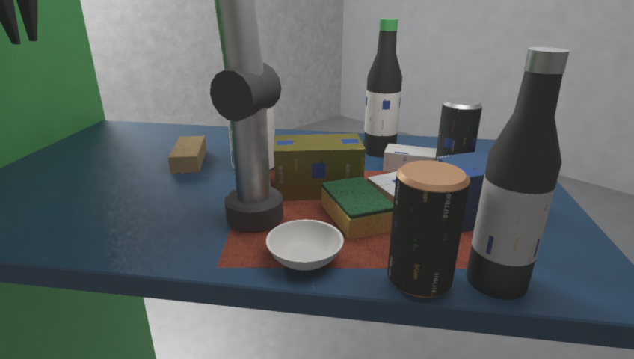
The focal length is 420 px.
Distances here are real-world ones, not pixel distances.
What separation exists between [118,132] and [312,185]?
1.686 ft

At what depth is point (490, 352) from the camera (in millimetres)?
1440

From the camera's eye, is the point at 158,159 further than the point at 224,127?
No

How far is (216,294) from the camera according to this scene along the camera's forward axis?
431 mm

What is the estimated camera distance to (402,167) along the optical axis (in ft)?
1.289

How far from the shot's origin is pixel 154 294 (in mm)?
444

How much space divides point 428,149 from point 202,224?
1.247 feet

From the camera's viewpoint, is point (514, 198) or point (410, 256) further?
point (410, 256)

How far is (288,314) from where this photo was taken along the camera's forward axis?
5.263 ft

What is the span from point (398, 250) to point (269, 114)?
0.340m

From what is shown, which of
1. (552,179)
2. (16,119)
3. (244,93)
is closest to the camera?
(552,179)

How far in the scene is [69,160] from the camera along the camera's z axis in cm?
72.9

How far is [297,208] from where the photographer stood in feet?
1.880

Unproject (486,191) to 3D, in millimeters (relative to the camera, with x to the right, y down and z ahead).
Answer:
(157, 11, 386)

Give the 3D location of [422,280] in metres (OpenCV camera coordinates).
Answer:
(0.100, 0.095, 0.394)

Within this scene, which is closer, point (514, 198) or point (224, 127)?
point (514, 198)

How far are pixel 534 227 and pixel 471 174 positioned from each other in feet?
0.415

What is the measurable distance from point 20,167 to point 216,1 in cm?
50.8

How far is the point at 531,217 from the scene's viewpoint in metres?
0.367

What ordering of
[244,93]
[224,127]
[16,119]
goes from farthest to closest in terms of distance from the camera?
[224,127], [16,119], [244,93]

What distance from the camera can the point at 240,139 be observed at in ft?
1.567

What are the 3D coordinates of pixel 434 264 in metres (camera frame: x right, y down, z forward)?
(0.109, 0.079, 0.386)

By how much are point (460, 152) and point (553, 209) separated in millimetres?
149
